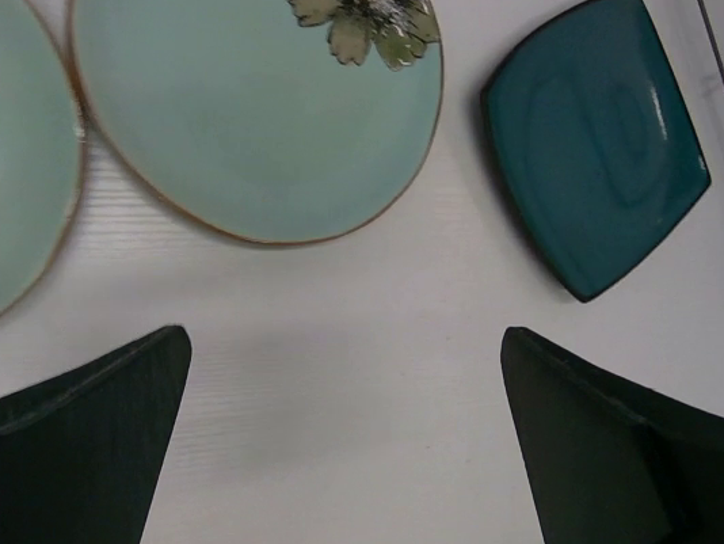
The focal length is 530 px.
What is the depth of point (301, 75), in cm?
29.7
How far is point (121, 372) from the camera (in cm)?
10.9
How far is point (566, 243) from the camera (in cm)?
36.3
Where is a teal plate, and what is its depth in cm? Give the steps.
Pixel: (604, 168)
Edges: (546, 23), (641, 260)
Size in the image = sqrt((641 - 546)^2 + (260 - 23)^2) = 255 px
True size ≈ 18.3 cm
Distance = focal length * true size / size in the image = 530 * 18.3 / 255 = 38.0 cm
